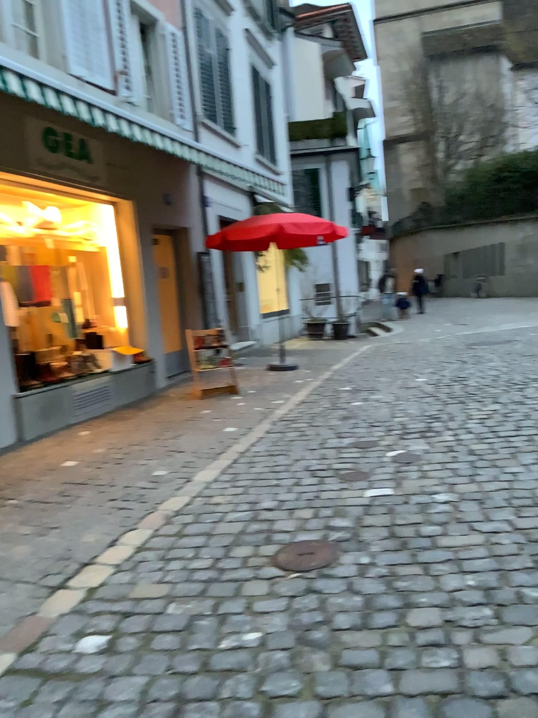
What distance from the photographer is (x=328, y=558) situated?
2703 millimetres

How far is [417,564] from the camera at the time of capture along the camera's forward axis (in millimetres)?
2541

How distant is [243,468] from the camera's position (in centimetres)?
412

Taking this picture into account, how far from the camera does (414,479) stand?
11.7 feet

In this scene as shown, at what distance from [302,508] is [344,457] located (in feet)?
2.95

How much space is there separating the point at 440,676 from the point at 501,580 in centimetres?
63

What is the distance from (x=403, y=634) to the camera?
2.07 m

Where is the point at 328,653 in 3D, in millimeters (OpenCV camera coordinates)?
(204, 1024, 2021)

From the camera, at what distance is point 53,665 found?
2.17m

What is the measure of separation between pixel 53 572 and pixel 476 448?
2693 millimetres

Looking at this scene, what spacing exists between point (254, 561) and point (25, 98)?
2981 millimetres

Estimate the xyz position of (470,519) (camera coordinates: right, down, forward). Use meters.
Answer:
(0.99, 0.82, 2.92)

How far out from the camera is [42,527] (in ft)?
11.0

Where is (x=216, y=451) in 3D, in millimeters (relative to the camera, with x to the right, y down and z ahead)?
(-396, 764, 4539)

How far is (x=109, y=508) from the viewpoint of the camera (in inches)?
141

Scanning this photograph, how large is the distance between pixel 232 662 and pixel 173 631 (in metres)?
0.33

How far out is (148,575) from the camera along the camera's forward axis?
2.75m
